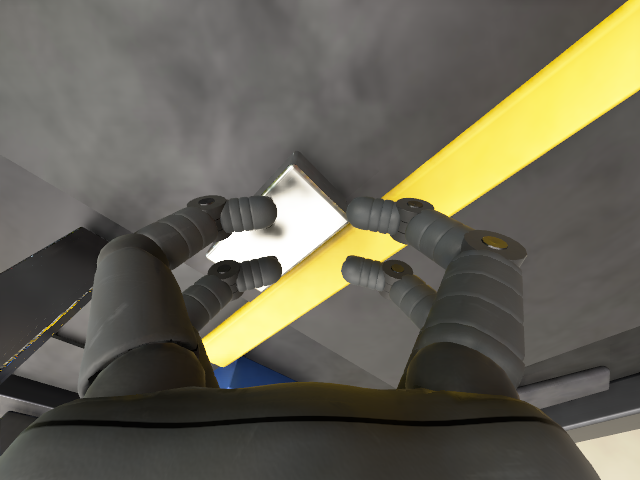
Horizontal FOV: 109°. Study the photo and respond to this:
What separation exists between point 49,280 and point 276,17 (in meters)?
0.21

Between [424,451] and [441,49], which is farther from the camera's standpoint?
[441,49]

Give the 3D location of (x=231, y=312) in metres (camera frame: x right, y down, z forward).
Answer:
(-0.095, 0.078, 0.244)

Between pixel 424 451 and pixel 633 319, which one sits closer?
pixel 424 451

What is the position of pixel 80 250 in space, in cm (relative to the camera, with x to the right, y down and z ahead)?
(-18.1, 0.8, 17.2)

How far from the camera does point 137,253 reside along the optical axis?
0.07 metres

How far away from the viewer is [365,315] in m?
0.24

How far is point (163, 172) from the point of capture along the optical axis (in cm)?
15.3

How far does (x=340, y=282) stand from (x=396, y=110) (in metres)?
0.14

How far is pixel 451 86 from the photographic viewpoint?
0.421 ft

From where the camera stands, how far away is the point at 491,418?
0.03 meters

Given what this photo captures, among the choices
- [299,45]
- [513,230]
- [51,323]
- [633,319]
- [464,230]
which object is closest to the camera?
[464,230]

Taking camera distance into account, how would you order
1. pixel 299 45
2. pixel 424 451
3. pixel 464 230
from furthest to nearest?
pixel 299 45
pixel 464 230
pixel 424 451

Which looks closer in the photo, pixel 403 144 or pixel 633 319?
pixel 403 144

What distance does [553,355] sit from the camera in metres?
0.28

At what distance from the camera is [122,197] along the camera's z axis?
0.533 ft

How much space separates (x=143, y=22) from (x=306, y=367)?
1.138 feet

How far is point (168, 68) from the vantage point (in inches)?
4.82

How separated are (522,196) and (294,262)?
17.1cm

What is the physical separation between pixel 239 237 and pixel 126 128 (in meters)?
0.09

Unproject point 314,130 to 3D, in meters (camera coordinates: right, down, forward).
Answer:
(-0.003, -0.067, 0.140)

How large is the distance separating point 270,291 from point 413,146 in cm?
16.4

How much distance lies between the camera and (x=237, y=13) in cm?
11.1
